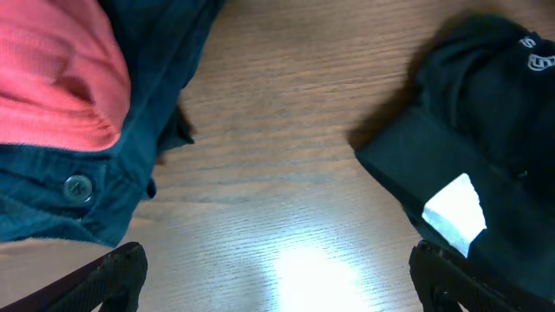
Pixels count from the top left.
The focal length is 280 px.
Of the red shirt @ 52,78 and the small white logo @ 537,59, the one the claw is nearest to is the red shirt.
Measured sideways from the fingers, the position of the navy garment @ 130,173 is 9.6 centimeters left.
The approach depth from the fingertips to the navy garment @ 130,173 is about 8.8 centimeters.
The left-right offset of the button @ 78,186 with respect to the end effector is 12.2 centimeters left.
The remaining forward travel before the fingers are even with the button @ 78,186 is 7.4 centimeters.
